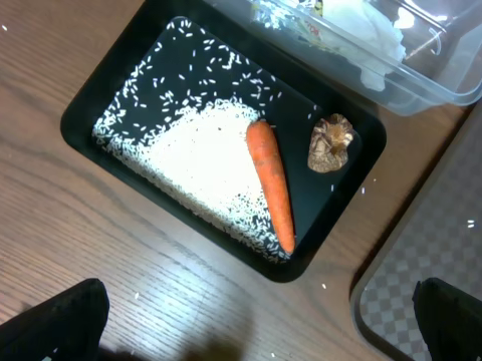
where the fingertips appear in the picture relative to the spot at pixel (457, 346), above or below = Above
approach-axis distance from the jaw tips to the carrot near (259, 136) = 241 mm
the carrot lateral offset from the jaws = 4 mm left
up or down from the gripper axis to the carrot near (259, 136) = Down
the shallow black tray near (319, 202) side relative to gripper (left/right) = Right
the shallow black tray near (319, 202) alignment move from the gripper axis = 60 mm right / 100 mm down
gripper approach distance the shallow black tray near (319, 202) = 230 mm
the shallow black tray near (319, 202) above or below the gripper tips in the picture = Above
